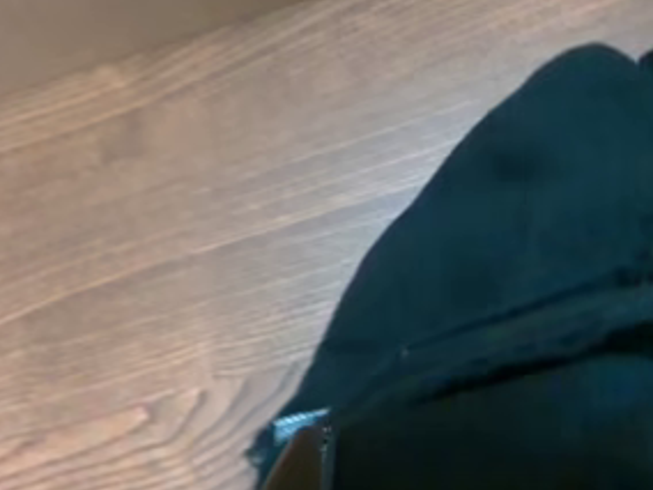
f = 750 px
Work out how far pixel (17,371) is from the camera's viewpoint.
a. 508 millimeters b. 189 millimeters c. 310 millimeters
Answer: a. 508 millimeters
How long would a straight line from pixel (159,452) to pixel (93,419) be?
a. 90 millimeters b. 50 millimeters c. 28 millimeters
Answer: b. 50 millimeters
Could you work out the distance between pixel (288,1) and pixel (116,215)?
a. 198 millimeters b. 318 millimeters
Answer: a. 198 millimeters
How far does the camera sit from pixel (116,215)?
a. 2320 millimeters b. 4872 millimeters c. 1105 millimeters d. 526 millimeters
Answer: d. 526 millimeters
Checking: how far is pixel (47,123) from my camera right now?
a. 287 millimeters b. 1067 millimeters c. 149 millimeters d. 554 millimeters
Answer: d. 554 millimeters
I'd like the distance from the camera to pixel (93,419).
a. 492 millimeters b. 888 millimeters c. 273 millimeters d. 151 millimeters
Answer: a. 492 millimeters
